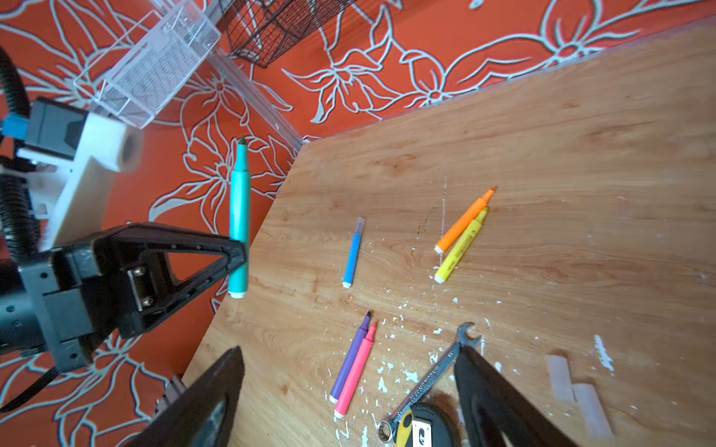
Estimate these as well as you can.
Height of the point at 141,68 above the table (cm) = 41
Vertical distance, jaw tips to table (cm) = 26
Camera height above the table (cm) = 35
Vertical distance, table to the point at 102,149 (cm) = 35
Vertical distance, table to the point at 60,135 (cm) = 37
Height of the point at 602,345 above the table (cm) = 0
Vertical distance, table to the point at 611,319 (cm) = 0
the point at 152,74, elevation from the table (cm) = 39
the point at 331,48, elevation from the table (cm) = 19
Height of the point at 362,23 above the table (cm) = 20
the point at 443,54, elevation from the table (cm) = 8
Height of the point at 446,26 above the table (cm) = 12
